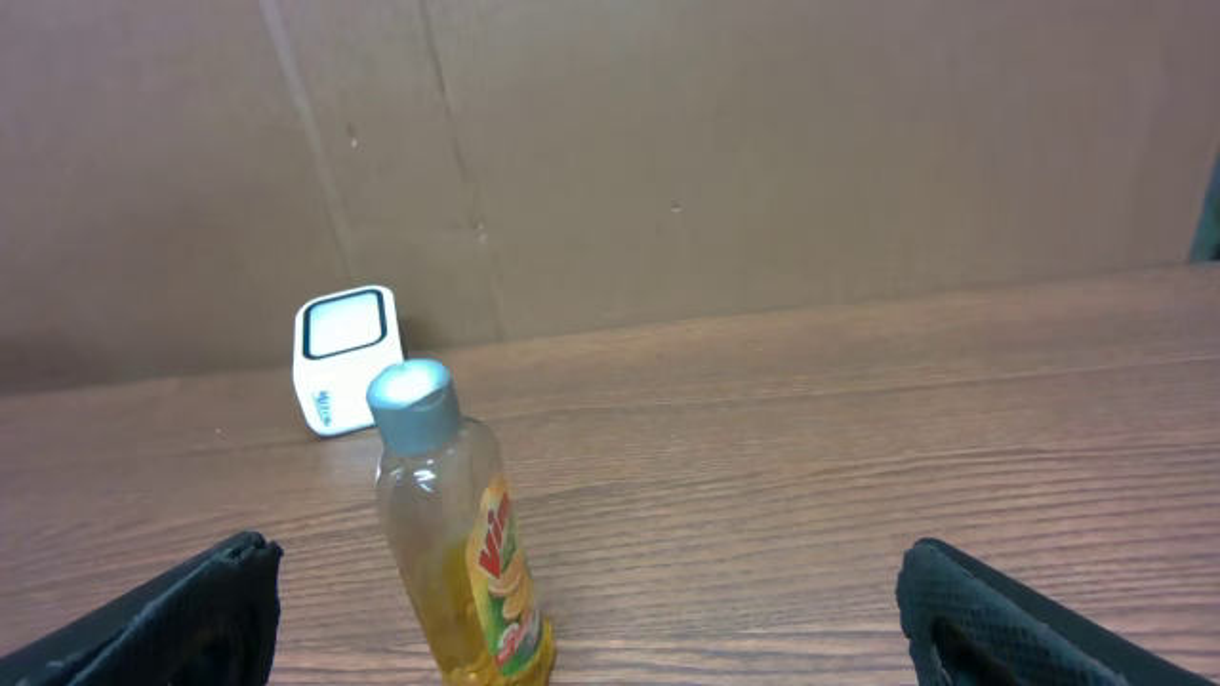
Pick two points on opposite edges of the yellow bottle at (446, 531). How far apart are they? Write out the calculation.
Actual span ~ 4.7 cm
Edges: (392, 548), (511, 512)
Span in the image = sqrt((511 - 392)**2 + (548 - 512)**2) = 124 px
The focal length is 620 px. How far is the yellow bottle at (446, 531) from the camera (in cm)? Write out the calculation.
Depth = focal length * actual span / span in the image = 620 * 4.7 / 124 = 23.5 cm
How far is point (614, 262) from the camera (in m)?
0.621
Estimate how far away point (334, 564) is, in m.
0.381
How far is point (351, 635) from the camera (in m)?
0.329
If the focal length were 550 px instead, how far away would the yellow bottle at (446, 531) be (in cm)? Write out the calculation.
Depth = focal length * actual span / span in the image = 550 * 4.7 / 124 = 20.8 cm
